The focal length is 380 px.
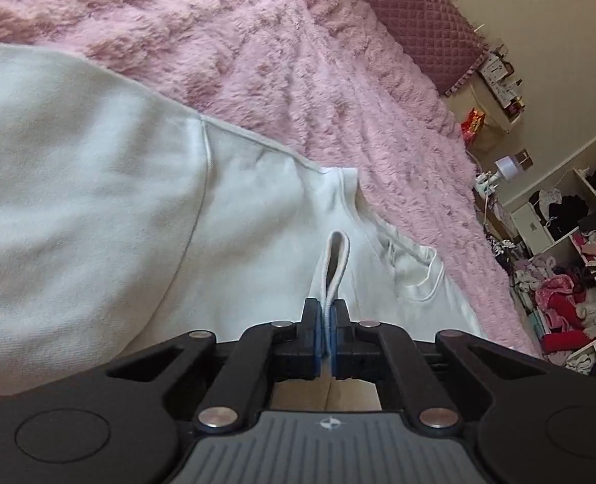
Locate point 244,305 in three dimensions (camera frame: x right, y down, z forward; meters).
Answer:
(-0.030, 0.035, 0.204)

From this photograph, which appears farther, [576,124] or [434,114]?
[576,124]

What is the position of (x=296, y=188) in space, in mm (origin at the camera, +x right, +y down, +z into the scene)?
(-2, -47, 326)

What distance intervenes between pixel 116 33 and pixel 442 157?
3.720 ft

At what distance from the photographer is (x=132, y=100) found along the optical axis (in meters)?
0.22

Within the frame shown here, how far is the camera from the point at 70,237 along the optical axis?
0.465 feet

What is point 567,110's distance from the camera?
2.00 m

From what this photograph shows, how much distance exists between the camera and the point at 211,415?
0.211 feet

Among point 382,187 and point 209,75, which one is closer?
point 209,75

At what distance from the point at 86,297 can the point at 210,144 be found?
161 millimetres

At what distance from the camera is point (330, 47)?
1.04m

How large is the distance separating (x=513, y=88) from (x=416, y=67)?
2.463ft

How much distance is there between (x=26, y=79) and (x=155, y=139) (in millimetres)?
92

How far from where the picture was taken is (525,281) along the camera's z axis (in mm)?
2104

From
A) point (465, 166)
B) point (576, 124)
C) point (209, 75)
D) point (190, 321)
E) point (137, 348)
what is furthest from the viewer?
point (576, 124)

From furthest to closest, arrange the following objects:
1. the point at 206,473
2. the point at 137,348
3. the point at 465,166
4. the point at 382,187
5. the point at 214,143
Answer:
the point at 465,166 > the point at 382,187 > the point at 214,143 > the point at 137,348 > the point at 206,473

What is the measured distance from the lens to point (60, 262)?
5.21 inches

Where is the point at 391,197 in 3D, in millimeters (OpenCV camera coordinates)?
(136, -65, 536)

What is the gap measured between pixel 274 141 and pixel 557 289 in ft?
7.69

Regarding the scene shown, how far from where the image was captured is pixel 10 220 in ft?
0.40

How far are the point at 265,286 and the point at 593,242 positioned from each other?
8.293ft

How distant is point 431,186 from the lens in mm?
840

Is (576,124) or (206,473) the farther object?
(576,124)
